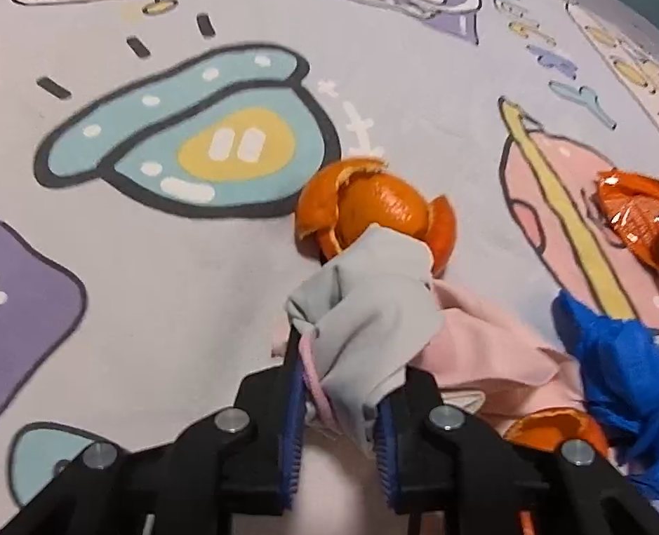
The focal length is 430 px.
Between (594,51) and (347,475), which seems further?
(594,51)

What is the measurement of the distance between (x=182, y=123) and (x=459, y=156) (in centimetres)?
14.9

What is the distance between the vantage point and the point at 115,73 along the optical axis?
208 mm

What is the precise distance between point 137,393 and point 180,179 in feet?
0.311

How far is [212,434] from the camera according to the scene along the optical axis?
0.075 meters

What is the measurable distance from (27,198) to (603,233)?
30.2 cm

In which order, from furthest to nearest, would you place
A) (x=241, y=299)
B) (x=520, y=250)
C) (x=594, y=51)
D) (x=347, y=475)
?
(x=594, y=51) → (x=520, y=250) → (x=241, y=299) → (x=347, y=475)

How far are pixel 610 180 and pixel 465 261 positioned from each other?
0.138m

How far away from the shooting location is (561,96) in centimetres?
30.0

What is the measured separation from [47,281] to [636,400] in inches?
9.03

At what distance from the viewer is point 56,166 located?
0.167 meters

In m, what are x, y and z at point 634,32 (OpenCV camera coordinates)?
(0.722, -0.535, 0.713)

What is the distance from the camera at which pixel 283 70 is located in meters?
0.237

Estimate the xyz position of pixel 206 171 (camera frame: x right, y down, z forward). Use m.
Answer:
(-0.055, -0.042, 0.184)

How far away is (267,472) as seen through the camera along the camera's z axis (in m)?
0.069

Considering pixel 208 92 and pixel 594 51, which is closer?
pixel 208 92

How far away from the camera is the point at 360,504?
0.121 metres

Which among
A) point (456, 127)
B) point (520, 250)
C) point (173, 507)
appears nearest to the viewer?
point (173, 507)

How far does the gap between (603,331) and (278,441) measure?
0.133 metres

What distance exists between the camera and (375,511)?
121mm

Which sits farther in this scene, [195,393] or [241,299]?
[241,299]

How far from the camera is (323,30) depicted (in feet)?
0.897

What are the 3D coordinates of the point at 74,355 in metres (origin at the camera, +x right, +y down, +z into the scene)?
(-0.087, 0.032, 0.127)
